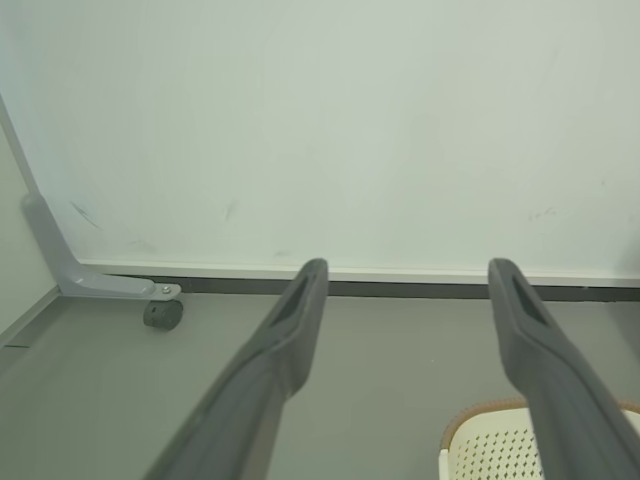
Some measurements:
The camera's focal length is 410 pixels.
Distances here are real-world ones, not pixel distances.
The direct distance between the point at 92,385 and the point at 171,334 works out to 13.6 centimetres.
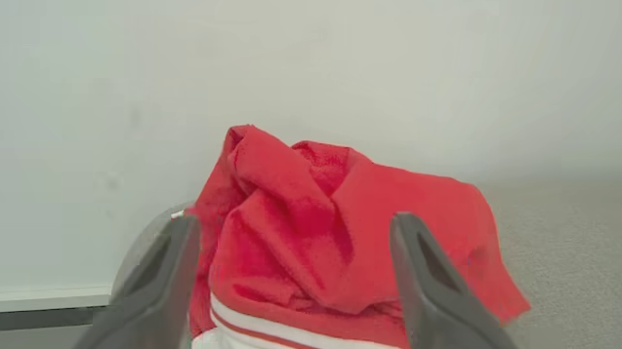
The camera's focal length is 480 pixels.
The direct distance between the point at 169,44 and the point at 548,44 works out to 41.7 centimetres.
